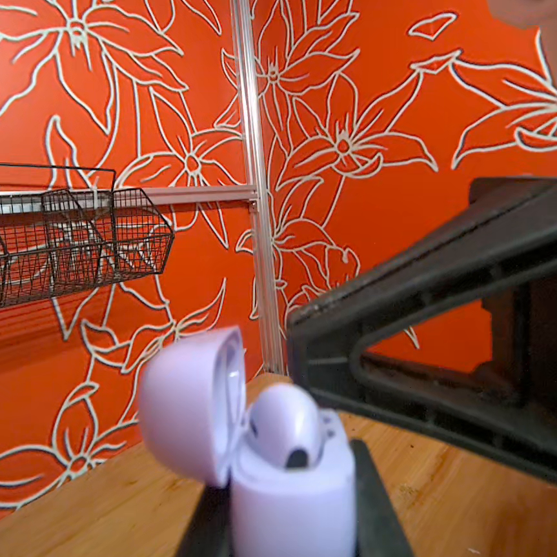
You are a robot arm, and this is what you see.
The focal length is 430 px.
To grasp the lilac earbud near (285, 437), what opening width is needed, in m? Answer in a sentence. The estimated width of the lilac earbud near (285, 437) is 0.013 m.
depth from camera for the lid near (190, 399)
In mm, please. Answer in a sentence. The lid near (190, 399) lies at roughly 70 mm from the camera.
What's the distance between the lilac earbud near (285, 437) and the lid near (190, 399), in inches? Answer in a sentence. The distance separating the lilac earbud near (285, 437) and the lid near (190, 399) is roughly 0.6 in.
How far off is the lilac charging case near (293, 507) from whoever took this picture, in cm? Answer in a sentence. Relative to the camera, the lilac charging case near (293, 507) sits at a depth of 6.2 cm.
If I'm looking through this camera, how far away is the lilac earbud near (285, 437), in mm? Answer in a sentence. The lilac earbud near (285, 437) is at a depth of 69 mm.
